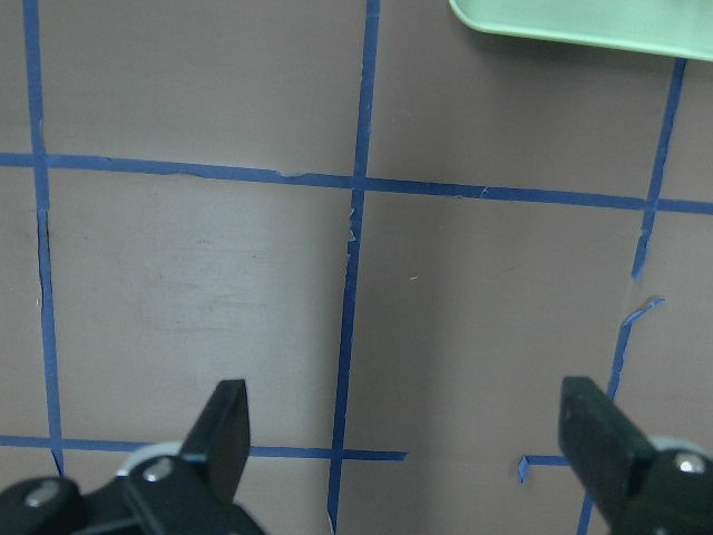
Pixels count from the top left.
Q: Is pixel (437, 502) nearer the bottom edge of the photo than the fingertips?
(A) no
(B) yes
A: (B) yes
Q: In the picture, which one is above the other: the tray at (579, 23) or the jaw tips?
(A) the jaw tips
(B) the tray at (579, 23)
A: (B) the tray at (579, 23)
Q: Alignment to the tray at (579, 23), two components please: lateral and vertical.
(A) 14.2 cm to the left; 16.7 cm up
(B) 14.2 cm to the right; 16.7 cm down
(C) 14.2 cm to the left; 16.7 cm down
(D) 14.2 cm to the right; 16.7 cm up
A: (D) 14.2 cm to the right; 16.7 cm up
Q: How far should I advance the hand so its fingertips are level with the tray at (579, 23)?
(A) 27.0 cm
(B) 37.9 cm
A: (A) 27.0 cm
